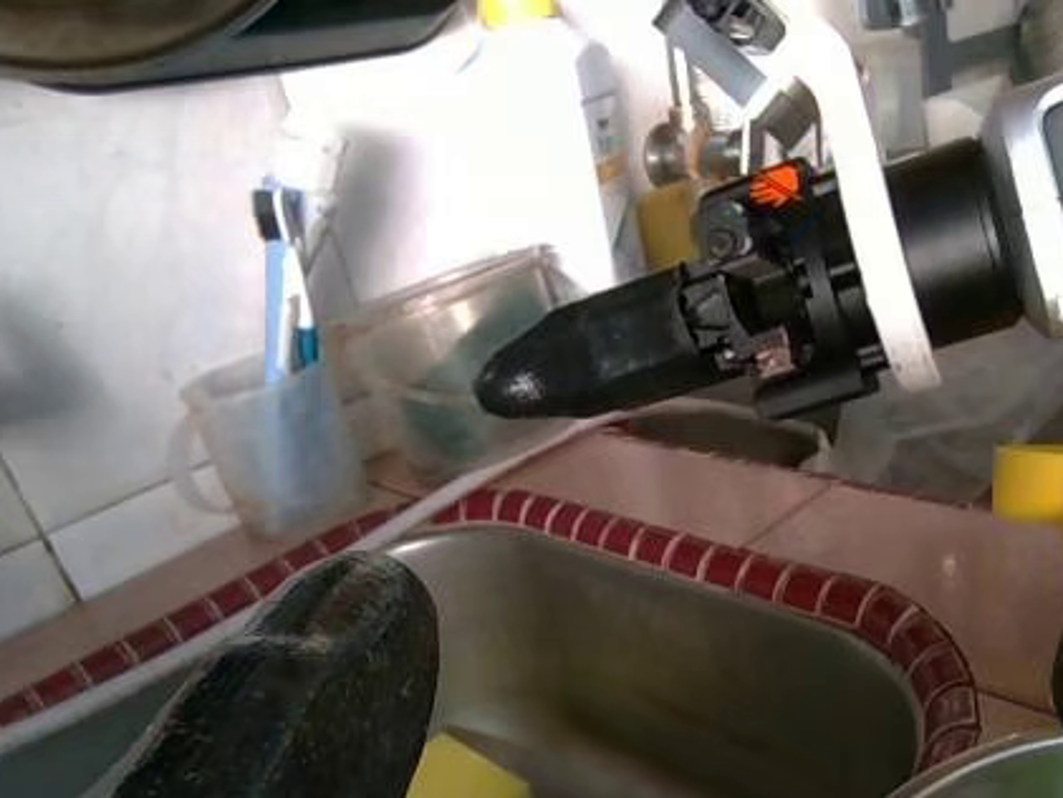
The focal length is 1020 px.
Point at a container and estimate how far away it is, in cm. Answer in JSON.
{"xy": [279, 440], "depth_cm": 48.5}
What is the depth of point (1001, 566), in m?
0.36
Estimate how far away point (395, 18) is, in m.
0.52
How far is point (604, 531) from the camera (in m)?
0.46
